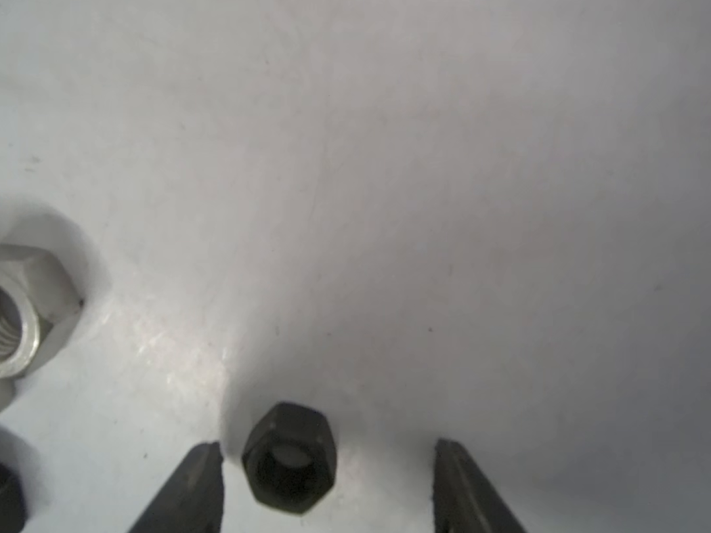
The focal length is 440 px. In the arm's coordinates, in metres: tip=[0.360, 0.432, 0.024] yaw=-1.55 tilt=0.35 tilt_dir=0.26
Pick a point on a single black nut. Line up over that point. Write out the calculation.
Single black nut: at (289, 456)
Where the gripper would land: (335, 467)
Offset right in the picture ~ -0.009 m
Offset up in the picture ~ 0.003 m
Picture right, in the arm's axes = (cos(yaw), sin(yaw)) = (cos(-1.55), sin(-1.55)) = (0.021, -1.000)
Picture up, in the arm's axes = (-sin(yaw), cos(yaw)) = (1.000, 0.021)
Move = offset right * picture right + offset up * picture up = -0.009 * (0.021, -1.000) + 0.003 * (1.000, 0.021) = (0.003, 0.009) m
New position = tip + move = (0.360, 0.432) + (0.003, 0.009) = (0.363, 0.441) m
Distance to move = sqrt(0.003**2 + 0.009**2) = 0.009 m
Lined up before the move (within 0.02 m)? 0.009 < 0.02, so yes
